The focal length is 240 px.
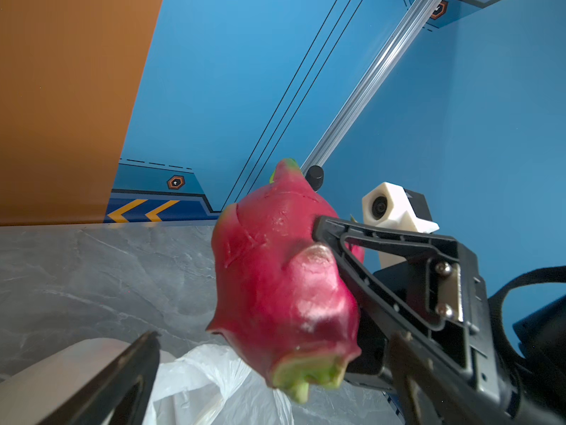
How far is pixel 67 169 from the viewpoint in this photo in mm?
430

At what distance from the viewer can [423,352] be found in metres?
0.081

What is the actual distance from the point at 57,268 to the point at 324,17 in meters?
0.719

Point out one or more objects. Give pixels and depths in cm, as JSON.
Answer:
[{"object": "pink-red dragon fruit", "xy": [275, 275], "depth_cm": 10.2}]

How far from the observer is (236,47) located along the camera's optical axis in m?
0.463

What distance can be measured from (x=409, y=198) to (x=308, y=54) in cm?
50.9

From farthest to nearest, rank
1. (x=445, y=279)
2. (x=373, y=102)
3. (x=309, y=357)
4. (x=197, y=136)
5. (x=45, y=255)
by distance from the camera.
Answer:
1. (x=373, y=102)
2. (x=197, y=136)
3. (x=45, y=255)
4. (x=445, y=279)
5. (x=309, y=357)

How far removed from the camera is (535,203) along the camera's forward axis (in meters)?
0.539

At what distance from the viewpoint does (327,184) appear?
85.9 cm

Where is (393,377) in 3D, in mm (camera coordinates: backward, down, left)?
(-96, 61, -43)

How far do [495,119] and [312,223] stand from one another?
70.1 centimetres

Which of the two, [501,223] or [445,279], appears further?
[501,223]

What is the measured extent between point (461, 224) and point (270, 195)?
0.676 meters

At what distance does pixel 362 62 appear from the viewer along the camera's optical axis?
697 millimetres

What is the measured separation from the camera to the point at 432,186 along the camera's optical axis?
2.156 feet

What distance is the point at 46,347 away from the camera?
1.116ft

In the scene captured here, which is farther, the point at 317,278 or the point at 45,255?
the point at 45,255

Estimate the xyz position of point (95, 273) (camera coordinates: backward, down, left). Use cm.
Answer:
(-44.5, 11.0, 36.0)
